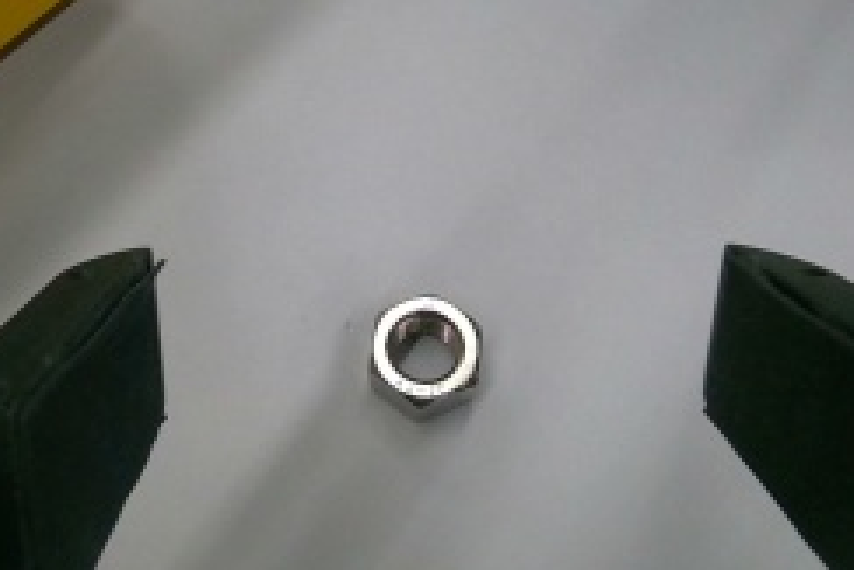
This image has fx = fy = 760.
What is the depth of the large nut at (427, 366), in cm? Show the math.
True span: about 2.2 cm
Edges: (427, 298), (427, 414)
Apparent span = 414 - 298 = 116 px
Distance from the camera = focal length * true span / apparent span = 760 * 2.2 / 116 = 14.4 cm
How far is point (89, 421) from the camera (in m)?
0.075
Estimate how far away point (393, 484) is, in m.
0.143
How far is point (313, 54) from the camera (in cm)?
19.2
